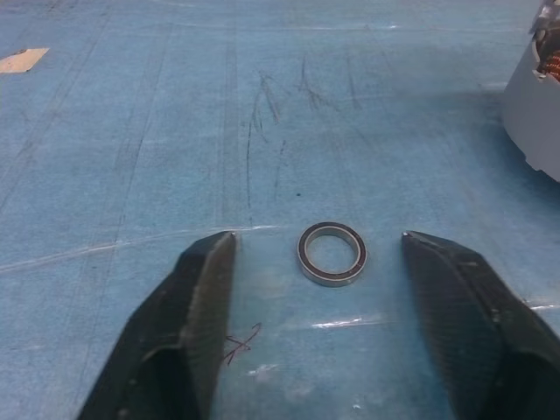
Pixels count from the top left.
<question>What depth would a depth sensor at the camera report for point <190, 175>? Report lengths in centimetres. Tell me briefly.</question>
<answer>13.2 cm or so.</answer>
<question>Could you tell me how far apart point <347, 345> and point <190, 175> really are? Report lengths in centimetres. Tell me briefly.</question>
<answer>Close to 8.3 cm.</answer>
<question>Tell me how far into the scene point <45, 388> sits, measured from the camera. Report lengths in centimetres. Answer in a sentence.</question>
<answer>It's roughly 8.4 cm from the lens.</answer>
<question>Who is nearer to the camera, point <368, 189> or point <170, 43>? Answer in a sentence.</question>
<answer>Point <368, 189> is nearer the lens.</answer>
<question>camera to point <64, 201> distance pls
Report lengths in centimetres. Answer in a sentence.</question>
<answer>I'd say 12.5 cm.</answer>
